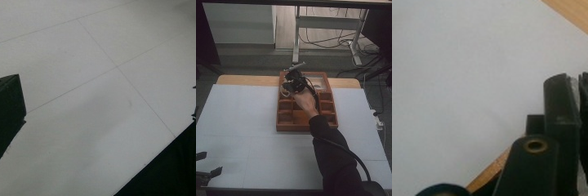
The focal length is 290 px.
The distance between the camera and the spot at pixel 427,169 comes out to 9.3 inches.
The distance from the camera to the spot at pixel 418,181 is 9.2 inches.
The straight-line distance between the spot at pixel 530,52 and the spot at pixel 586,156 is 7.8 inches.
Measured from the camera, the closer of the spot at pixel 476,156 and the spot at pixel 530,52 is the spot at pixel 476,156.
The distance between the lens and the spot at pixel 554,68 is 10.2 inches.
In camera coordinates, the spot at pixel 586,156 has a depth of 3.2 inches.
Relative to the camera, the spot at pixel 442,168 sits at a depth of 9.2 inches.
